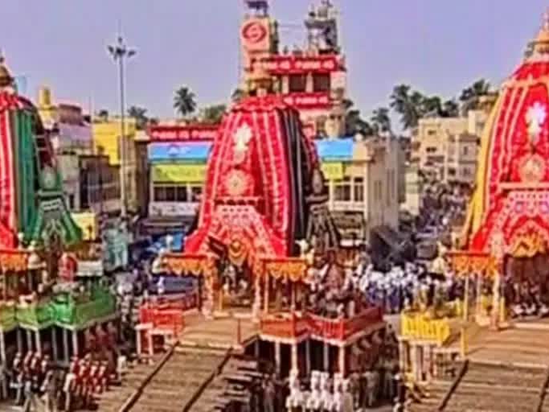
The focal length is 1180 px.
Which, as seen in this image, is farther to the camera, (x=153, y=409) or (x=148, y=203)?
(x=148, y=203)

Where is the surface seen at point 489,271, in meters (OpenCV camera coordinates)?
(3.99, 1.22, 22.06)

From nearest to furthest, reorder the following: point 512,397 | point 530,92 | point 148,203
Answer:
point 512,397
point 530,92
point 148,203

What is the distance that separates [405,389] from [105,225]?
971 inches

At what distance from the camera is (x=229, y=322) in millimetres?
24195

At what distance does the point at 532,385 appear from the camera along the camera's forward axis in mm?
19089

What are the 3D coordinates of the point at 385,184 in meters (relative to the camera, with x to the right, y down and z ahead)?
(4.57, -0.88, 48.86)

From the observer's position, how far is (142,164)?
179ft

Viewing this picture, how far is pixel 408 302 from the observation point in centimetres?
2999

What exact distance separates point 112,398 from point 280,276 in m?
4.61

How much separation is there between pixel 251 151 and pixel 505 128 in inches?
203

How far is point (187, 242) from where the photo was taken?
24.5m

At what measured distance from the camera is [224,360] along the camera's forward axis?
2168 centimetres

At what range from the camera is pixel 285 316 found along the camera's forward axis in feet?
75.1

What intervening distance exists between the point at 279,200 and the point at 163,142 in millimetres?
26561

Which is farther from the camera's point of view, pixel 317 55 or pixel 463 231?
pixel 317 55

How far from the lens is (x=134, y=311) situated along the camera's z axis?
101 feet

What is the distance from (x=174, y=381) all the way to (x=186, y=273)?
3859 mm

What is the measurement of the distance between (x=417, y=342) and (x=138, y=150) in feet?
112

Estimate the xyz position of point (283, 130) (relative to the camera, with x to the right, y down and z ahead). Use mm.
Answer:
(181, -1541, 24269)

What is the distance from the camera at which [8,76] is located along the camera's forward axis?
27503 millimetres

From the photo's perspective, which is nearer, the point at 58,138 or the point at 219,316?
the point at 219,316

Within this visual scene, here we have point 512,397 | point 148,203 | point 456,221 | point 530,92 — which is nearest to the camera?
point 512,397
